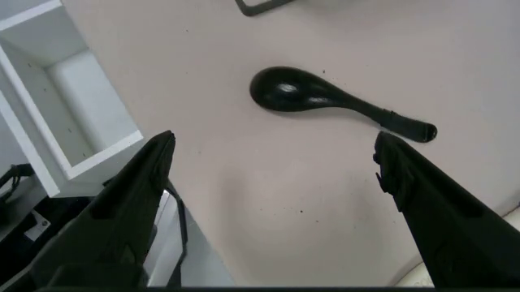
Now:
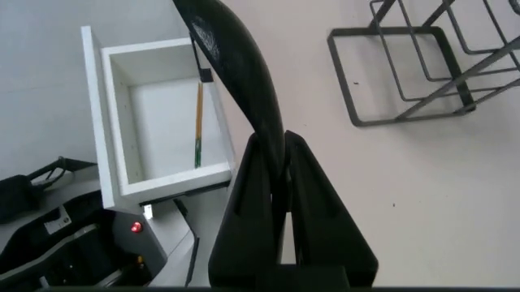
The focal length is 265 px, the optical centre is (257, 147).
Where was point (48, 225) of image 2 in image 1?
[28, 233]
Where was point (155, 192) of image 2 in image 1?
[106, 166]
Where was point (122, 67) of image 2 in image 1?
[19, 46]
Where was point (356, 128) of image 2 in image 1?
[249, 18]
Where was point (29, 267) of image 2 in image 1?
[22, 275]
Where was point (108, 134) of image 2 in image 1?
[28, 123]
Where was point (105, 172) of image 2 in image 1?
[38, 166]
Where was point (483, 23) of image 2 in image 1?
out of view
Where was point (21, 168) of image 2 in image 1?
out of view
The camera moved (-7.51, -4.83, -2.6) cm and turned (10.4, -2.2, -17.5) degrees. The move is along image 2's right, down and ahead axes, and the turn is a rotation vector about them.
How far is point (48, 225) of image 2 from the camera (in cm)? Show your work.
Match in image 1: (28, 233)
Lens distortion: small
Corrected for the turn = (28, 233) rotated by (-10.4, 2.2, 17.5) degrees = (11, 210)
Shift in x = 11 - 48 = -37 px
Pixels from centre = 11 - 257 = -246 px
Depth = (focal length * move right - pixels from centre * move ahead) / shift = (265 * (-7.51) - (-246) * (-2.6)) / (-37) = (-1990.15 - 639.6) / (-37) = -2629.75 / (-37) = 71.1 cm
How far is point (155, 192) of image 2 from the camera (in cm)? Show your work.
Match in image 1: (106, 166)
Lens distortion: small
Corrected for the turn = (106, 166) rotated by (-10.4, 2.2, 17.5) degrees = (111, 169)
Shift in x = 111 - 155 = -44 px
Pixels from centre = 111 - 257 = -146 px
Depth = (focal length * move right - pixels from centre * move ahead) / shift = (265 * (-7.51) - (-146) * (-2.6)) / (-44) = (-1990.15 - 379.6) / (-44) = -2369.75 / (-44) = 53.9 cm
